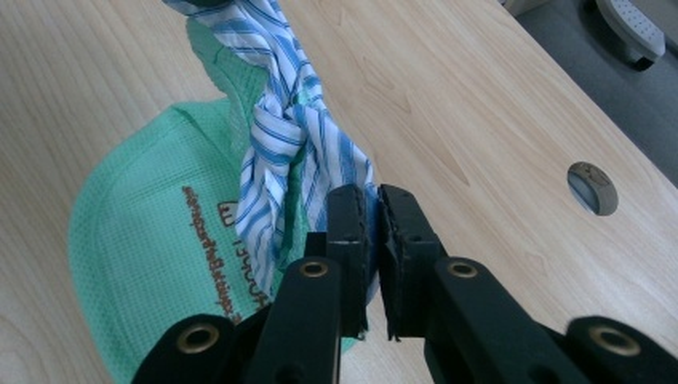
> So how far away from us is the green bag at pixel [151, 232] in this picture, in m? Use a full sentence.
The camera sees the green bag at pixel [151, 232] at a depth of 0.193 metres.
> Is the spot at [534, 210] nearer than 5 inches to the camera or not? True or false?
False
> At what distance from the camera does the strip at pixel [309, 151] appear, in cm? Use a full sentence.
The strip at pixel [309, 151] appears at a camera distance of 9.7 centimetres.
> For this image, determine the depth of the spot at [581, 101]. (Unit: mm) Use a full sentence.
The range from the camera to the spot at [581, 101] is 328 millimetres.
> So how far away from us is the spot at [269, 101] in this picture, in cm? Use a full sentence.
The camera is separated from the spot at [269, 101] by 9.8 centimetres.
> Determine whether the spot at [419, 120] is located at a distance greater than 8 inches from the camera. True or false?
True
